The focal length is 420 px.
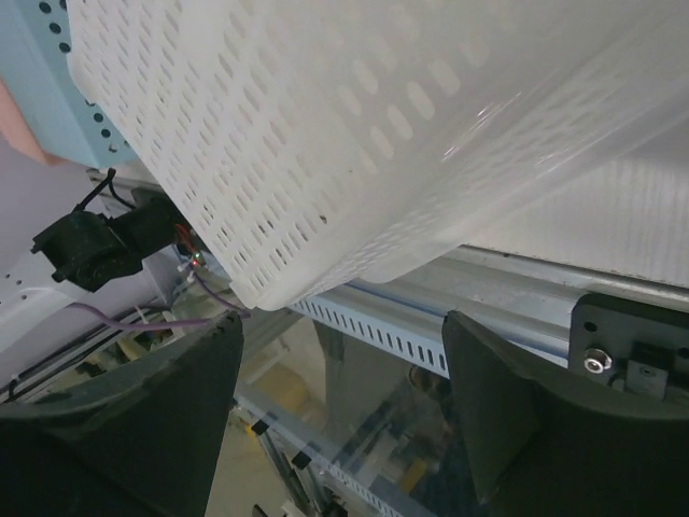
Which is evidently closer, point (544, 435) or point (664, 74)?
point (544, 435)

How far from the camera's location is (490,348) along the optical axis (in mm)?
101

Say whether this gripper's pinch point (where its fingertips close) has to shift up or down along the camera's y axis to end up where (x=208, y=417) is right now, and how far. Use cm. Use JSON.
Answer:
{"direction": "down", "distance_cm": 2.4}

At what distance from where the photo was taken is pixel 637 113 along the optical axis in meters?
0.161

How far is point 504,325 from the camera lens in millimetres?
268

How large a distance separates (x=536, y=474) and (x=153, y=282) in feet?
2.984

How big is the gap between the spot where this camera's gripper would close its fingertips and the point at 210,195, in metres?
0.132

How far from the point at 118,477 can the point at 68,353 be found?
0.929 meters

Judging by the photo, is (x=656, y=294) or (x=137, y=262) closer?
(x=656, y=294)

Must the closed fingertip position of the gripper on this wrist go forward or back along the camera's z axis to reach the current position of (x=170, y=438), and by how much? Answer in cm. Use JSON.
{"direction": "back", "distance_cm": 6.1}

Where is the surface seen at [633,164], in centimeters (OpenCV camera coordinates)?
(11.9, -4.0, 17.1)

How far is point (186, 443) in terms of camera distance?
97 millimetres

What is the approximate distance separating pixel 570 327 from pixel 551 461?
18.8 centimetres

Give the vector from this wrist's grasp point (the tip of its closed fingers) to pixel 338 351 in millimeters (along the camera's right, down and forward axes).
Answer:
(-7, 81, 311)

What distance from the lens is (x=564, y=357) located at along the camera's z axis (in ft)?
0.811

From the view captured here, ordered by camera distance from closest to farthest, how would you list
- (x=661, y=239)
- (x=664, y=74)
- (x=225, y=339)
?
(x=225, y=339) < (x=664, y=74) < (x=661, y=239)

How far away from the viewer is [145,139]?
0.260 m

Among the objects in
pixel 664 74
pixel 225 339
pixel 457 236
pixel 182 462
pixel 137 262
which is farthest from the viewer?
pixel 137 262

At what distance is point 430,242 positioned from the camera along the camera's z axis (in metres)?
0.270

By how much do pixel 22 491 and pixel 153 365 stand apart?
1.42 inches

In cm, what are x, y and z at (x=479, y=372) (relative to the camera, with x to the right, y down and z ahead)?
(3.5, 2.9, 10.8)

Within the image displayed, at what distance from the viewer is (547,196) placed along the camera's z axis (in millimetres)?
203

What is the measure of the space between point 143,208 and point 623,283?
527 mm

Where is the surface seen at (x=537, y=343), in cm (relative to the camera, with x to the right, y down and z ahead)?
(11.8, 5.0, 25.7)

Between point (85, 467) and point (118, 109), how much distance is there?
0.257 metres

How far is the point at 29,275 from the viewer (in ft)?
1.521

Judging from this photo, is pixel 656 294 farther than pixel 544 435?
Yes
